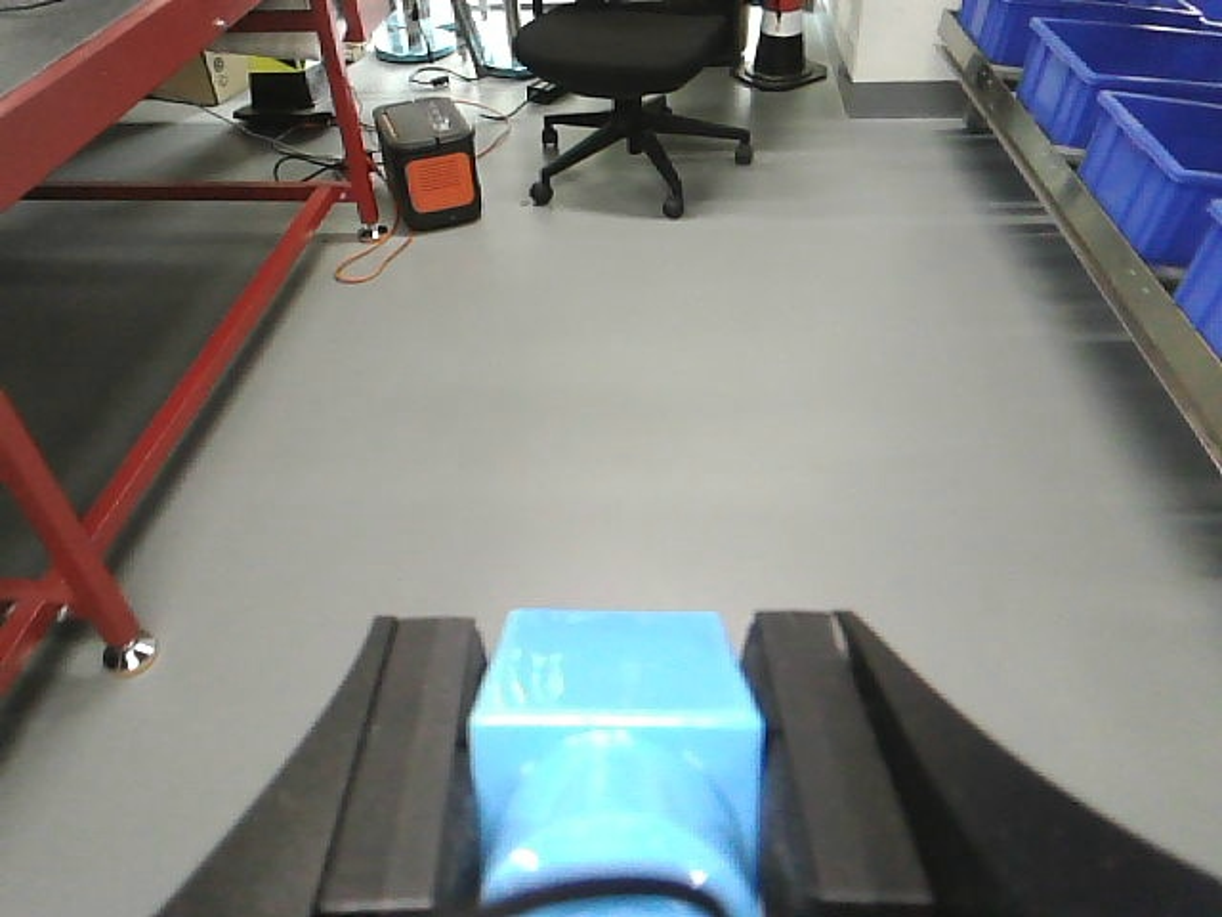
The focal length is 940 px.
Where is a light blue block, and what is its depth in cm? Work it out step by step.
Location: (615, 707)
Edge pixels: (470, 760), (764, 764)
Span in pixels = √((764 - 470)² + (764 - 760)²) = 294 px
Real span ≈ 3.0 cm
Depth = focal length × real span / span in pixels = 940 × 3.0 / 294 = 9.6 cm
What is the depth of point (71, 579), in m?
1.315
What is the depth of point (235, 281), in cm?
232.8
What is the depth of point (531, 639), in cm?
10.7
